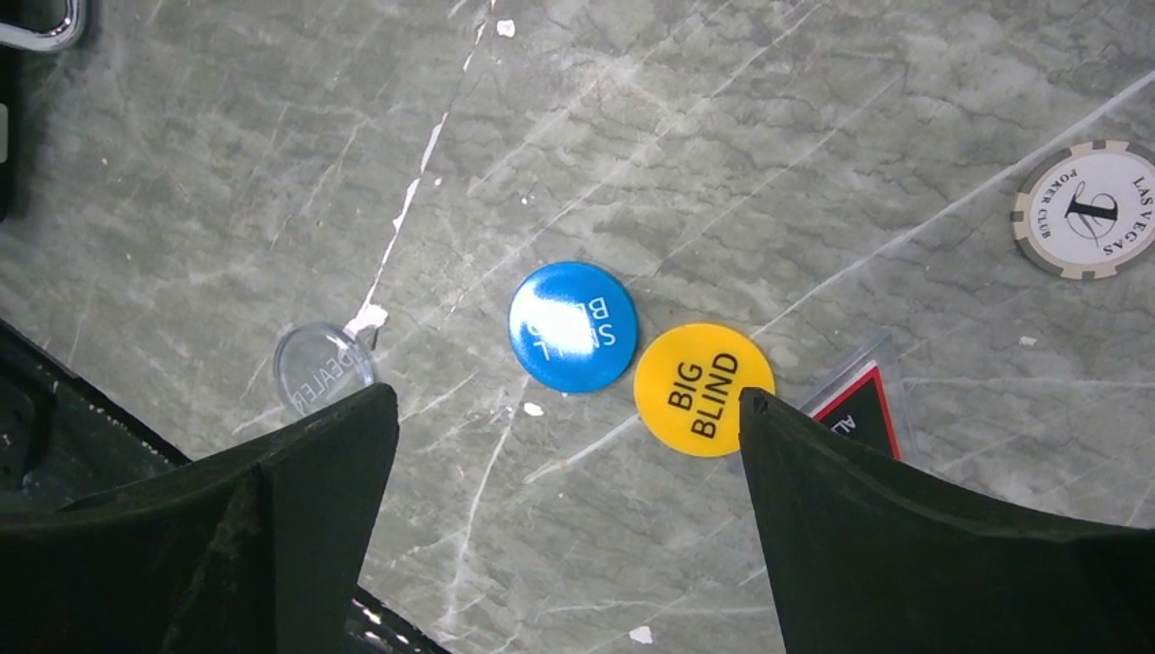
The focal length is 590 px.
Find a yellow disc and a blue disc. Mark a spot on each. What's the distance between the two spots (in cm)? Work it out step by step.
Yellow disc: at (704, 388), depth ≈ 21.1 cm
Blue disc: at (572, 327), depth ≈ 22.0 cm
Offset across the image ≈ 5.2 cm
Depth offset = 22.0 - 21.1 = 0.9 cm
Distance = √(offset across the image² + depth offset²) = √(5.2² + 0.9²) = 5.3 cm
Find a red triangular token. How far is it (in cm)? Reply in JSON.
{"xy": [858, 409], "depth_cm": 19.4}
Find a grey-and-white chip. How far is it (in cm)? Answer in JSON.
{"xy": [1090, 209], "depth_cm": 17.0}
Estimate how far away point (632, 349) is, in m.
0.215
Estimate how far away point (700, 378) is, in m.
0.211
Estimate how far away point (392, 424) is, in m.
0.145
